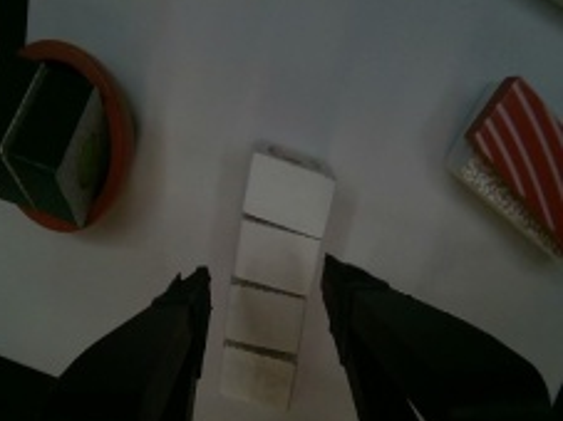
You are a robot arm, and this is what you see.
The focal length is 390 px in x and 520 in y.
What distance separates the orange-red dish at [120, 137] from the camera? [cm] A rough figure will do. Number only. 18
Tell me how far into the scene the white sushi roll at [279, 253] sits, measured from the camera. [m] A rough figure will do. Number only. 0.18
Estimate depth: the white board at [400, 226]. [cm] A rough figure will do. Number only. 20
